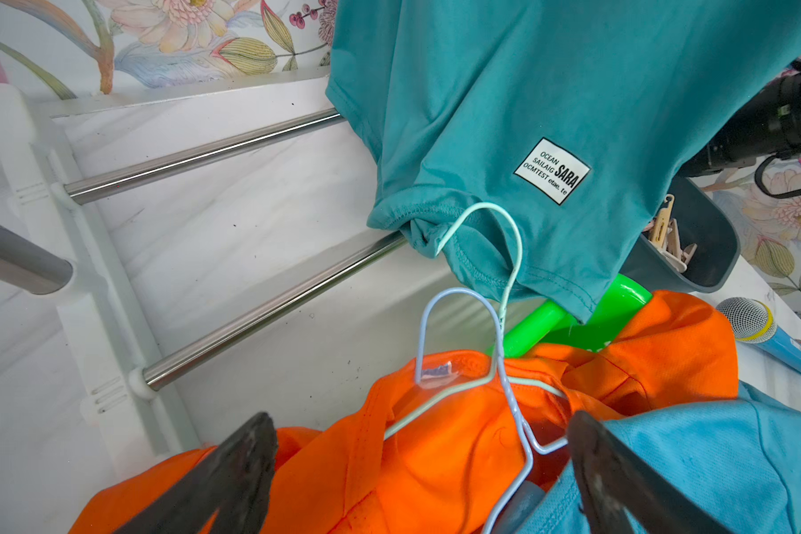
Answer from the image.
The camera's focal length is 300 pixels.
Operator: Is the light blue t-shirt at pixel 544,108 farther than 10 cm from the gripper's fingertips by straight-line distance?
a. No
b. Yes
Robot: b.
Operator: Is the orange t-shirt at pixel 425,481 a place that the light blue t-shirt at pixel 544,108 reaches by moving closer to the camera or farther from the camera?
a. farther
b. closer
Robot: b.
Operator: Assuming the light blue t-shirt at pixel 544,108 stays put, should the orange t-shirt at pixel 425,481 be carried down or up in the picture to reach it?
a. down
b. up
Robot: b.
